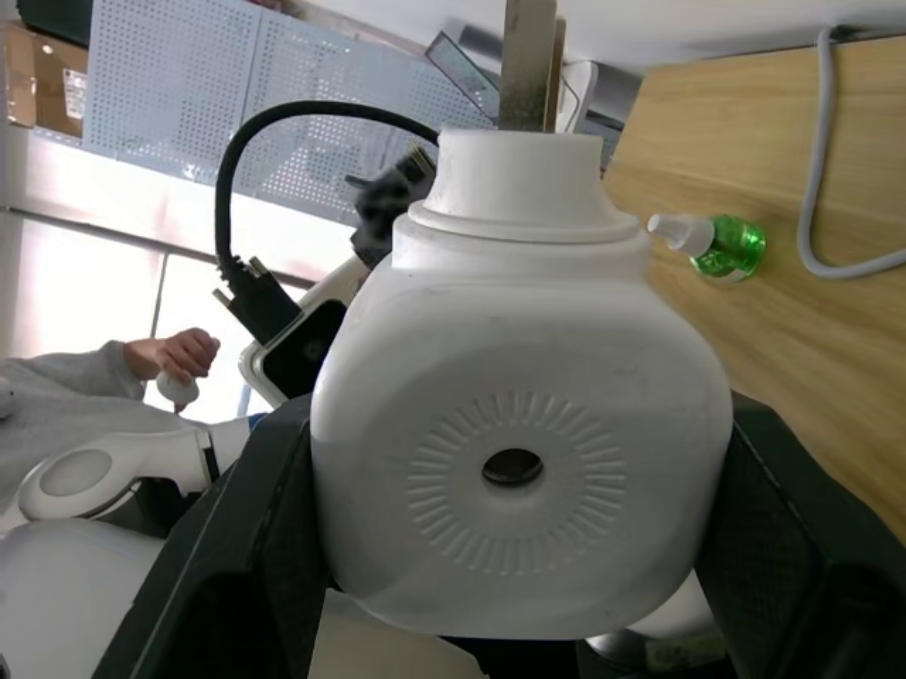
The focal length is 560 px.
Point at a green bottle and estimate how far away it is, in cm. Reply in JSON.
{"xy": [725, 246], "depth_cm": 37.2}
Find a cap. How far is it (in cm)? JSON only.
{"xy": [687, 234], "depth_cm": 37.1}
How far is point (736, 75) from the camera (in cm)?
43.8
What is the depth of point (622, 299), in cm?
6.8
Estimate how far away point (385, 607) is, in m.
0.081
